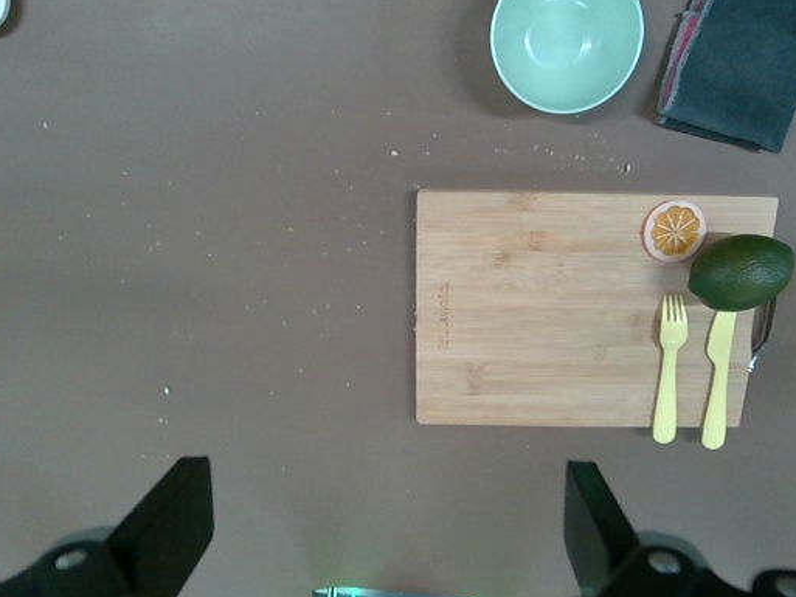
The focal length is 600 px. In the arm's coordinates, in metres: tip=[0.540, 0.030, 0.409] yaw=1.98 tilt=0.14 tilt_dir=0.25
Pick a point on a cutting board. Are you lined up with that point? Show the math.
Cutting board: at (542, 289)
Going straight down, the gripper lands at: (427, 213)
Error right in the picture ≈ 0.107 m
Error up in the picture ≈ -0.073 m
Picture right, in the arm's axes = (cos(yaw), sin(yaw)) = (cos(1.98), sin(1.98)) = (-0.398, 0.917)
Picture up, in the arm's axes = (-sin(yaw), cos(yaw)) = (-0.917, -0.398)
Move = error right × picture right + error up × picture up = 0.107 × (-0.398, 0.917) + (-0.073) × (-0.917, -0.398) = (0.024, 0.127) m
Target = tip + move = (0.540, 0.030) + (0.024, 0.127) = (0.564, 0.157) m
Length of the move = √(0.024² + 0.127²) = 0.129 m
Lined up (within 0.02 m)? 0.129 ≥ 0.02, so no
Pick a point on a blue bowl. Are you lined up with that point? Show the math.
Blue bowl: at (570, 17)
Going straight down, the gripper lands at: (427, 213)
Error right in the picture ≈ 0.121 m
Error up in the picture ≈ 0.167 m
Picture right, in the arm's axes = (cos(yaw), sin(yaw)) = (cos(1.98), sin(1.98)) = (-0.398, 0.917)
Picture up, in the arm's axes = (-sin(yaw), cos(yaw)) = (-0.917, -0.398)
Move = error right × picture right + error up × picture up = 0.121 × (-0.398, 0.917) + 0.167 × (-0.917, -0.398) = (-0.201, 0.044) m
Target = tip + move = (0.540, 0.030) + (-0.201, 0.044) = (0.339, 0.074) m
Length of the move = √((-0.201)² + 0.044²) = 0.206 m
Lined up (within 0.02 m)? 0.206 ≥ 0.02, so no
